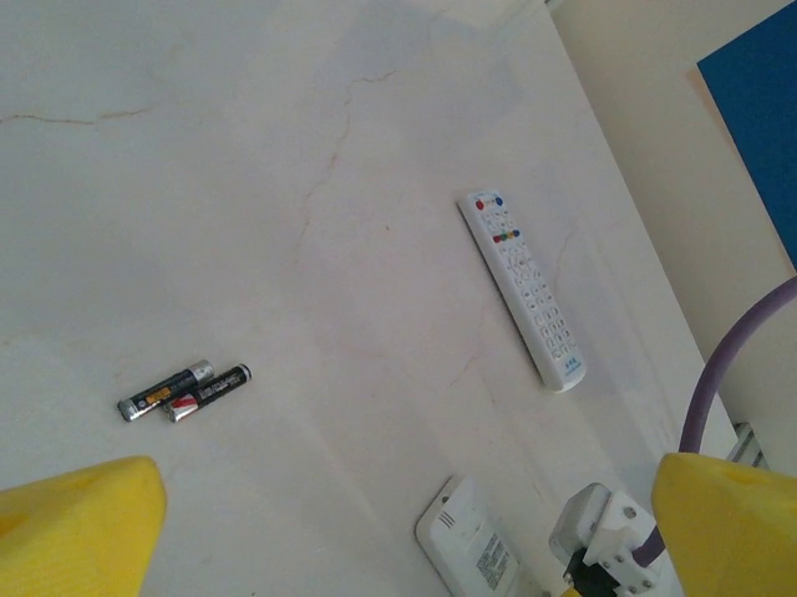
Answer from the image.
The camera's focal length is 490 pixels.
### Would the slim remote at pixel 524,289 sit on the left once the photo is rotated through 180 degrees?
Yes

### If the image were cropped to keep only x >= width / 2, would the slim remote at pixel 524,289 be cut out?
No

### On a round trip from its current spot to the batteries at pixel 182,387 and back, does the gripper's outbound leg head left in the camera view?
Yes

